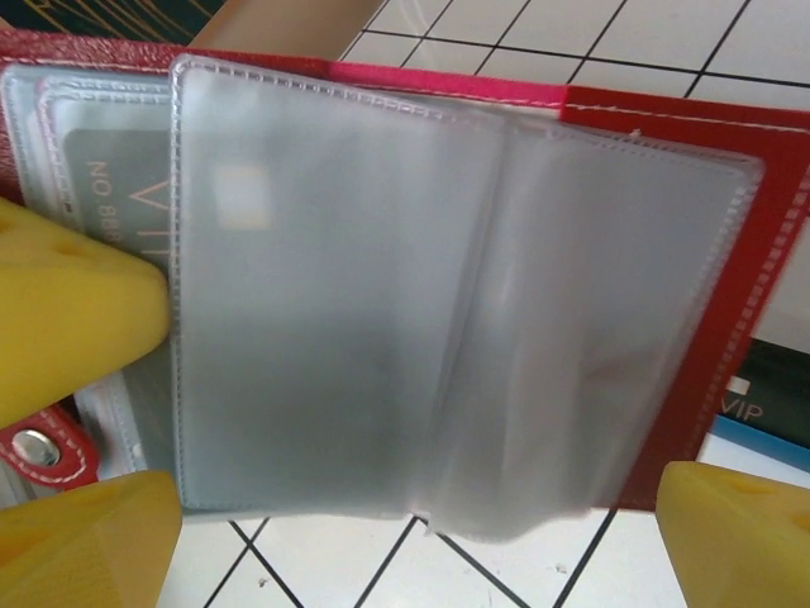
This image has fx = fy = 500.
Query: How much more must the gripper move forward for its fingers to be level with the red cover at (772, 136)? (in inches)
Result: I'd say 1.0 inches.
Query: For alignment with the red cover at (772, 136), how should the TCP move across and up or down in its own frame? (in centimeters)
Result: Shift 6.4 centimeters right and 6.0 centimeters up.
